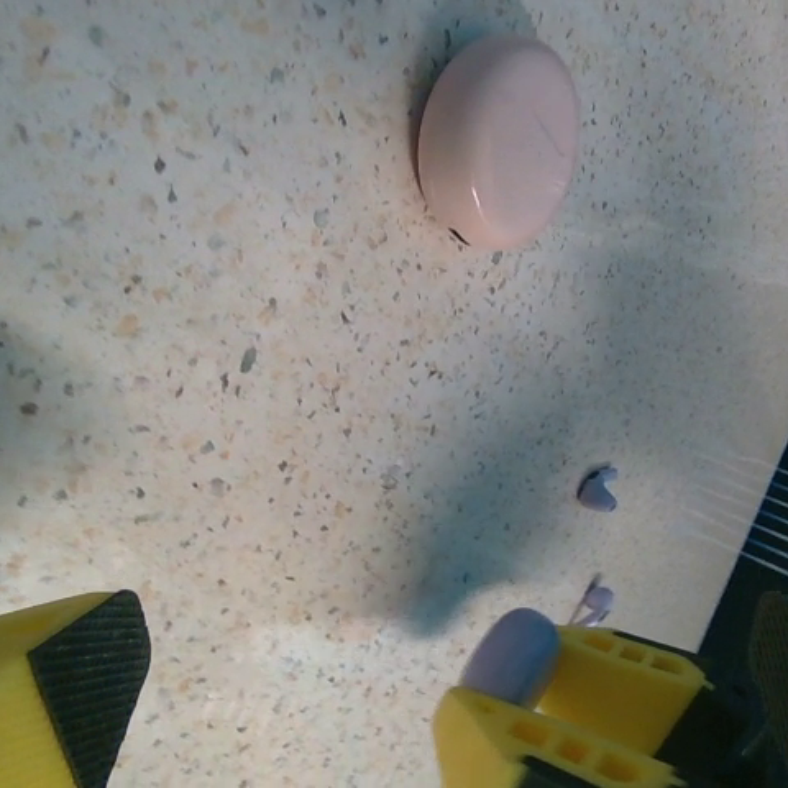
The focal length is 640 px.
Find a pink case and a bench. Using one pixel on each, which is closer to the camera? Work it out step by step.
Pink case: at (498, 140), depth: about 14.0 cm
Bench: at (161, 329), depth: about 11.7 cm
Comparison: 11.7 < 14.0
Closer to the camera: bench
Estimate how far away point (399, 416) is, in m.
0.177
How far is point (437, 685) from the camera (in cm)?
24.7
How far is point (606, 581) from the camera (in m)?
0.369
